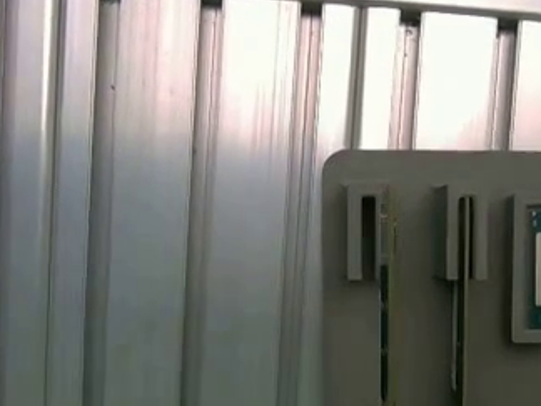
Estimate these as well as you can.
the spot at pixel [24, 47] range from camera = 28cm.
the spot at pixel [341, 136] range from camera = 27cm.
the spot at pixel [366, 44] range from camera = 27cm.
the spot at pixel [19, 0] range from camera = 28cm.
